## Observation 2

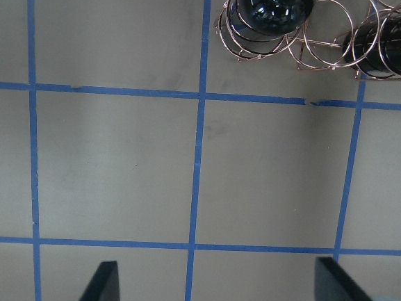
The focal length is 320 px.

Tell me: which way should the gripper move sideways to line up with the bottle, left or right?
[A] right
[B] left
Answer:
A
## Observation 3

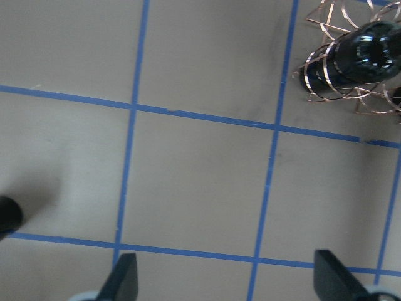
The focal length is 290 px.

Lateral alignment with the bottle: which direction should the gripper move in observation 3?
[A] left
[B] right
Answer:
B
